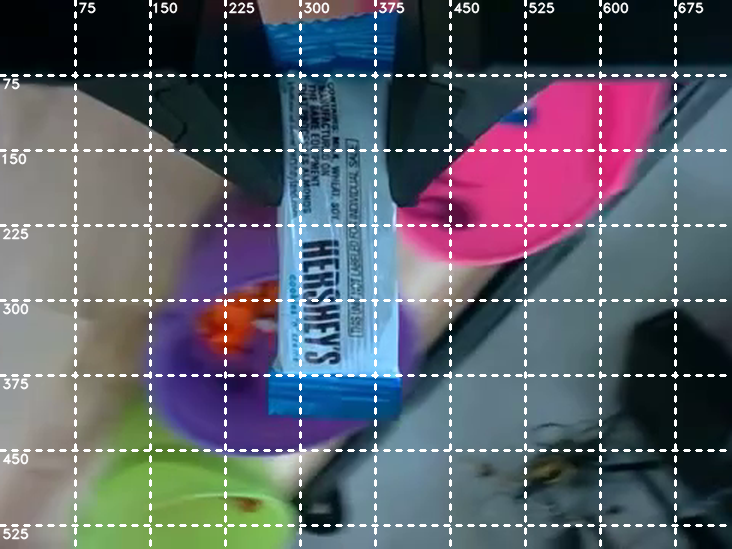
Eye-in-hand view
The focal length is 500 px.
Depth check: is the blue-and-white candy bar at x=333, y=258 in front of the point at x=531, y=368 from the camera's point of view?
Yes

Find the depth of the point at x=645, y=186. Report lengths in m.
I'd say 1.65 m.

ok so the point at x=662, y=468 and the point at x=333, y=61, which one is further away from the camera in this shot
I think the point at x=662, y=468.

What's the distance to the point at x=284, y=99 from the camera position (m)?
The point at x=284, y=99 sits about 0.09 m away.

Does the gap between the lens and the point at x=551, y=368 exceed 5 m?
No

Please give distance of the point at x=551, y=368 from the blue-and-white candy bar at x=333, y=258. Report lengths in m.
approx 2.29 m

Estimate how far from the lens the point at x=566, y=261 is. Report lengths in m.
The point at x=566, y=261 sits about 1.77 m away.

